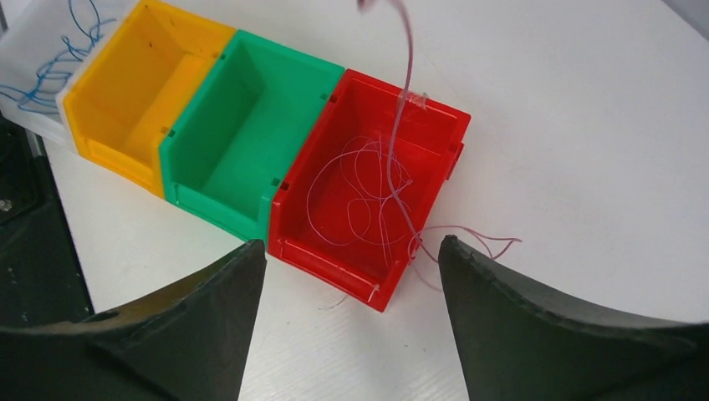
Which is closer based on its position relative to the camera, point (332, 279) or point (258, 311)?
point (332, 279)

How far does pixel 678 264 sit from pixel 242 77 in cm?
45.3

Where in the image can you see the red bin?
(330,254)

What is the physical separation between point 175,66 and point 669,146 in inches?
21.55

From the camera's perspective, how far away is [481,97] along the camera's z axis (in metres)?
0.39

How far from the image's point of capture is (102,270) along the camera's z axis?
37.9cm

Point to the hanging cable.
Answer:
(393,180)

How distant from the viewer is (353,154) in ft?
1.25

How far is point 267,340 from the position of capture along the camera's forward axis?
34.2 cm

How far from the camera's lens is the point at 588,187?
35.3 cm

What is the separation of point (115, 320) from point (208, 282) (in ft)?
0.09

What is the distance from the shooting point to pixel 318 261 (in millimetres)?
314

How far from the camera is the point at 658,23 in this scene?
0.40 meters

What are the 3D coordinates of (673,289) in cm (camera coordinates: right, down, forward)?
(28.6, 7.7, 32.1)

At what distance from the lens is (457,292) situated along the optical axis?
0.12 m

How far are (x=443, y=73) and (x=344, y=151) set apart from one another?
14.8cm

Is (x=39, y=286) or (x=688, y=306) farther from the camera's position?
(x=39, y=286)

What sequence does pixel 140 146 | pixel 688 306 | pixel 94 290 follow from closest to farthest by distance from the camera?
pixel 688 306 → pixel 94 290 → pixel 140 146

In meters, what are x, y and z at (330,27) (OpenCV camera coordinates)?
(-0.030, -0.216, 0.439)
